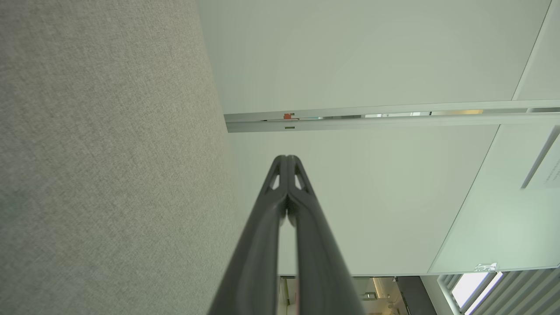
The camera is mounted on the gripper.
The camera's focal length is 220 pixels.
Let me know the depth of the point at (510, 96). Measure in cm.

66.4 centimetres, roughly.

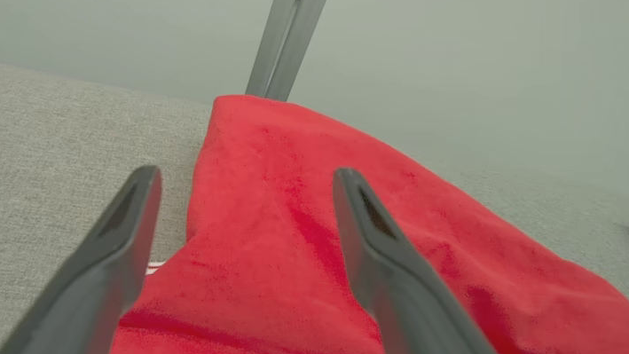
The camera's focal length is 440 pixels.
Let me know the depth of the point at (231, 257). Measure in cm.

19.4 centimetres, roughly.

